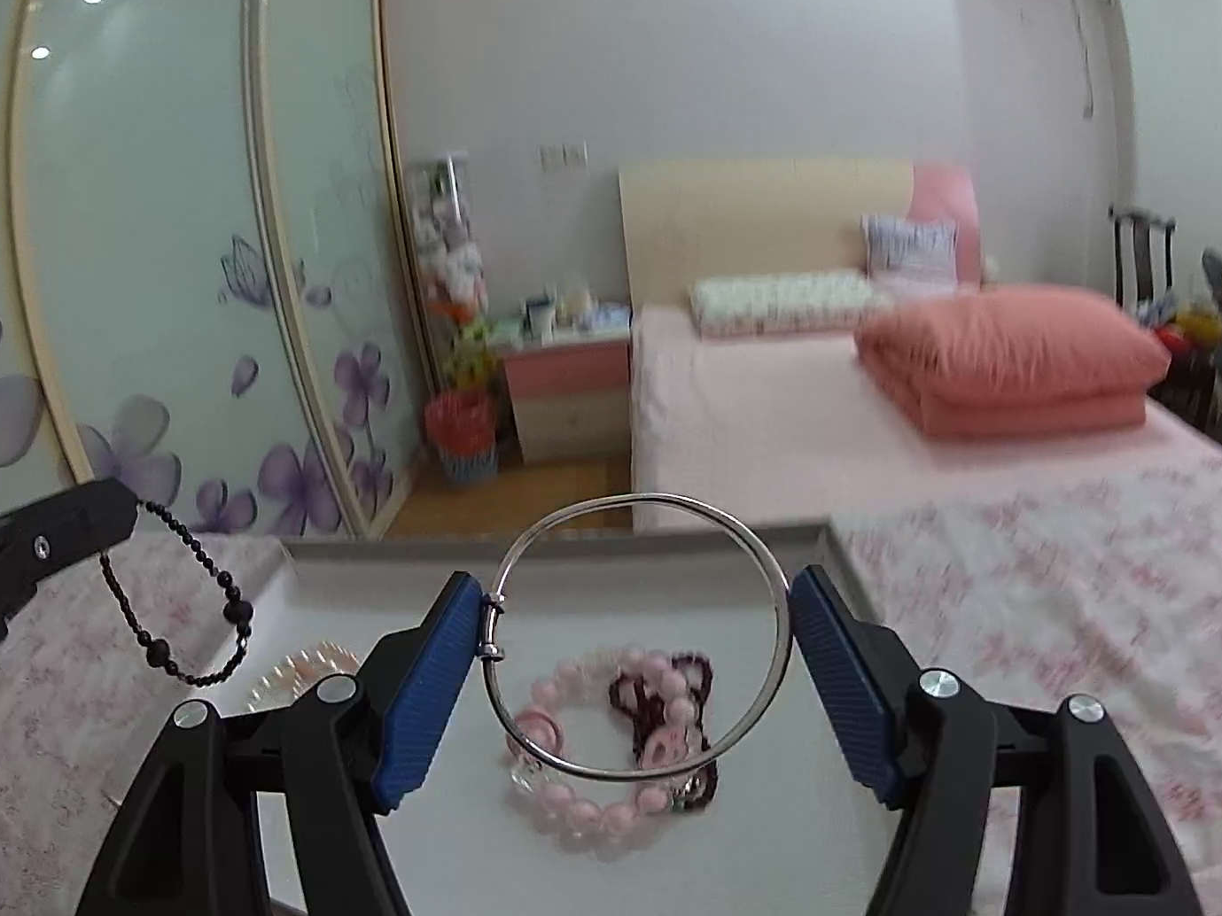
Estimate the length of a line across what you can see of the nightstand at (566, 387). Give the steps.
Real size: about 46.4 cm
Endpoints: (562, 331), (573, 458)
Size in the image = sqrt((573 - 562)^2 + (458 - 331)^2) = 127 px
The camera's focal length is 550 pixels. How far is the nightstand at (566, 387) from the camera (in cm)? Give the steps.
Depth = focal length * real size / size in the image = 550 * 46.4 / 127 = 200.9 cm
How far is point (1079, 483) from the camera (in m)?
0.301
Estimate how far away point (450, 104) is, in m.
1.779
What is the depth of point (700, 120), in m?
1.831
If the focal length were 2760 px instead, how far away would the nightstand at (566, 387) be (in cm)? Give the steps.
Depth = focal length * real size / size in the image = 2760 * 46.4 / 127 = 1008.4 cm
